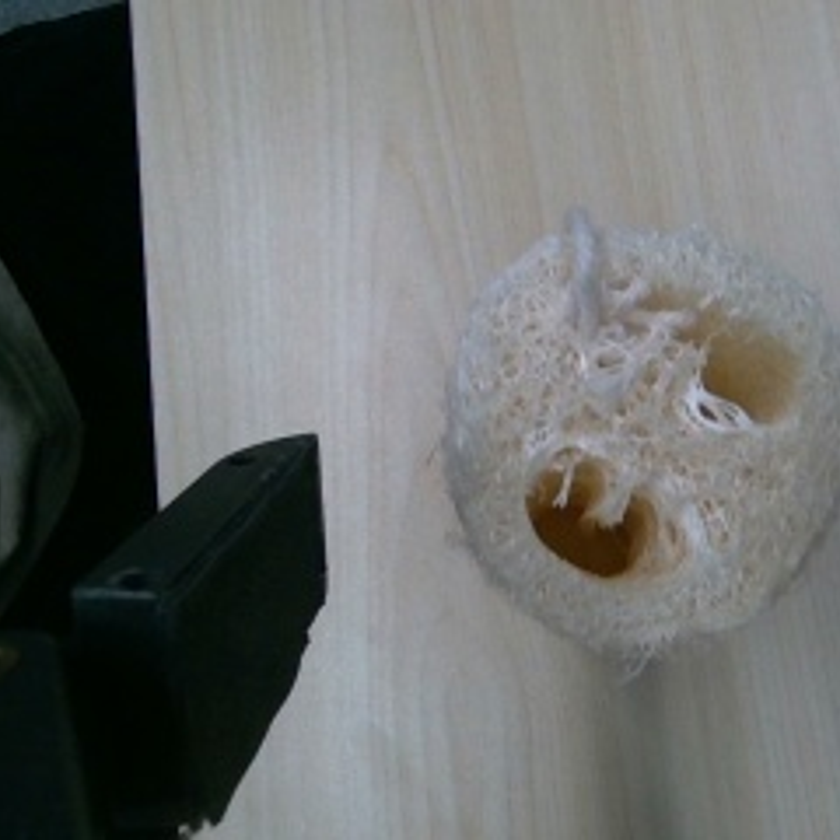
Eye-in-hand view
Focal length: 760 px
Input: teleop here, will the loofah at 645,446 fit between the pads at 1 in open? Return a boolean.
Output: false
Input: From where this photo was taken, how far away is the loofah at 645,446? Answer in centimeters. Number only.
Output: 10.7
